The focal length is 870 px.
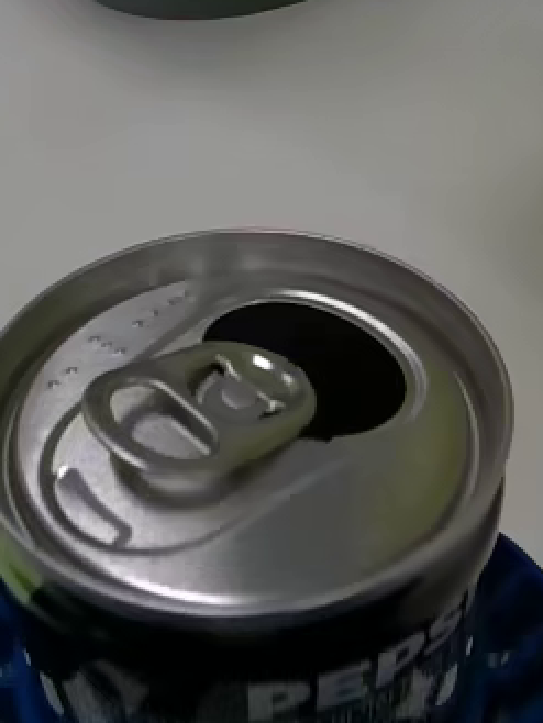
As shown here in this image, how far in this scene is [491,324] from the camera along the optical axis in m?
0.219

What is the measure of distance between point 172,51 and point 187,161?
67 millimetres

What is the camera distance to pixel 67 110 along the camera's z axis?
0.297m

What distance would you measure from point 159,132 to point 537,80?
0.126 m

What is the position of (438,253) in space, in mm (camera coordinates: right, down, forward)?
(45, -30, 235)

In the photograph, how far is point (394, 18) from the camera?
308 millimetres

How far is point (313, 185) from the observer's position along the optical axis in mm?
257

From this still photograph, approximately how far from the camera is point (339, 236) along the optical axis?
24.3cm

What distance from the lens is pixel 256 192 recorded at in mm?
259

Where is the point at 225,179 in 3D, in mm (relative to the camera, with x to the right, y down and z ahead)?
(-14, -57, 264)

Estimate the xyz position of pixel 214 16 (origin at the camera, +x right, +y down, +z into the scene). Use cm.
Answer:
(-2.2, -13.4, 32.1)

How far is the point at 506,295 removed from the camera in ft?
0.735

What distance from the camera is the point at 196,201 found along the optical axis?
0.850 feet

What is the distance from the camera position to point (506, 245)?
0.768 ft
